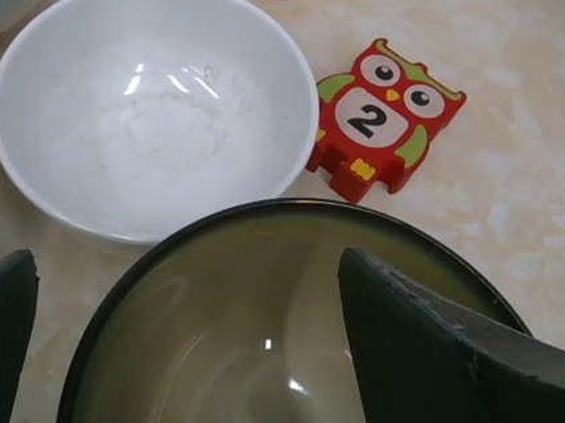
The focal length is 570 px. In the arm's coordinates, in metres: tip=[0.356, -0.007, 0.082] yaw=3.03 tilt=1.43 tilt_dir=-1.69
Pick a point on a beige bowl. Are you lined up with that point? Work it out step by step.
Beige bowl: pixel (213, 406)
Going straight down, the gripper lands at: (187, 277)
Offset right in the image ≈ 0.010 m
Offset up in the image ≈ -0.024 m
Image right, in the arm's axes = (cos(yaw), sin(yaw)) = (cos(3.03), sin(3.03)) = (-0.994, 0.111)
Image up, in the arm's axes = (-sin(yaw), cos(yaw)) = (-0.111, -0.994)
Move = offset right * image right + offset up * image up = 0.010 * (-0.994, 0.111) + (-0.024) * (-0.111, -0.994) = (-0.007, 0.025) m
Goal = tip + move = (0.356, -0.007) + (-0.007, 0.025) = (0.349, 0.018) m
Length of the move = sqrt((-0.007)^2 + 0.025^2) = 0.026 m
Lined up (within 0.02 m)? 0.026 >= 0.02, so no
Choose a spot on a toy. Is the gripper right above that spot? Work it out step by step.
Toy: pixel (387, 107)
Going straight down, the gripper lands at: (187, 277)
Offset right in the image ≈ 0.084 m
Offset up in the image ≈ 0.093 m
Image right, in the arm's axes = (cos(yaw), sin(yaw)) = (cos(3.03), sin(3.03)) = (-0.994, 0.111)
Image up, in the arm's axes = (-sin(yaw), cos(yaw)) = (-0.111, -0.994)
Move = offset right * image right + offset up * image up = 0.084 * (-0.994, 0.111) + 0.093 * (-0.111, -0.994) = (-0.094, -0.083) m
Goal = tip + move = (0.356, -0.007) + (-0.094, -0.083) = (0.262, -0.090) m
Length of the move = sqrt((-0.094)^2 + (-0.083)^2) = 0.125 m
Lined up (within 0.02 m)? 0.125 >= 0.02, so no
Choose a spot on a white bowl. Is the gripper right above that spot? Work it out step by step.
White bowl: pixel (155, 107)
Going straight down, the gripper lands at: (187, 277)
Offset right in the image ≈ -0.014 m
Offset up in the image ≈ 0.095 m
Image right, in the arm's axes = (cos(yaw), sin(yaw)) = (cos(3.03), sin(3.03)) = (-0.994, 0.111)
Image up, in the arm's axes = (-sin(yaw), cos(yaw)) = (-0.111, -0.994)
Move = offset right * image right + offset up * image up = -0.014 * (-0.994, 0.111) + 0.095 * (-0.111, -0.994) = (0.003, -0.096) m
Goal = tip + move = (0.356, -0.007) + (0.003, -0.096) = (0.359, -0.103) m
Length of the move = sqrt(0.003^2 + (-0.096)^2) = 0.096 m
Lined up (within 0.02 m)? 0.096 >= 0.02, so no
